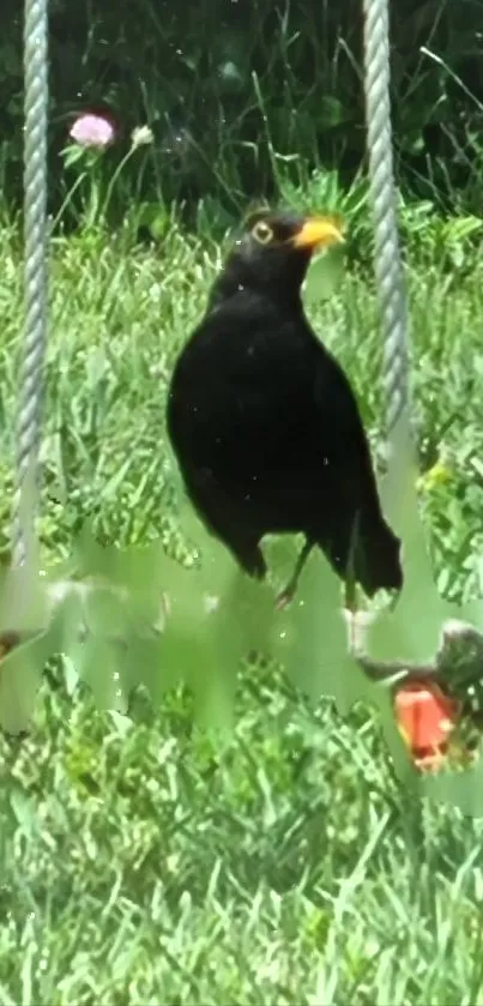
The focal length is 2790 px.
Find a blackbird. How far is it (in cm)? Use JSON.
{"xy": [278, 416], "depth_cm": 138.8}
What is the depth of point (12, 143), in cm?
179.0
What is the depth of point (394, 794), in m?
1.448
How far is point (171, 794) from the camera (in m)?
1.467
